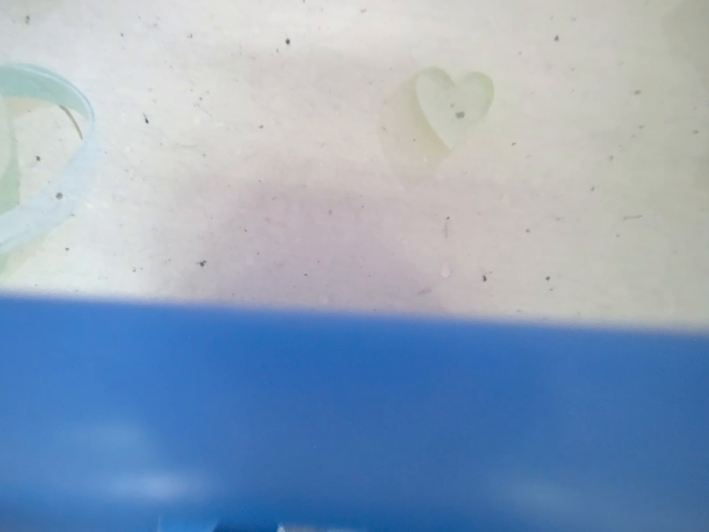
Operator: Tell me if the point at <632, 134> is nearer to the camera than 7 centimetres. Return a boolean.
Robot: false
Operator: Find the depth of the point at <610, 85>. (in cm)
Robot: 14.1
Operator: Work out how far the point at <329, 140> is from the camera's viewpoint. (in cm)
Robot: 13.3
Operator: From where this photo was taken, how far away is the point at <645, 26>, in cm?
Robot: 14.4
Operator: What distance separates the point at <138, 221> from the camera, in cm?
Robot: 12.6
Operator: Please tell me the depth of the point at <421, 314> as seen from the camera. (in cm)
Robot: 12.9
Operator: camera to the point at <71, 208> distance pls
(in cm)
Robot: 12.4
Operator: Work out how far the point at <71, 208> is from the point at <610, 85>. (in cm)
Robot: 24.1
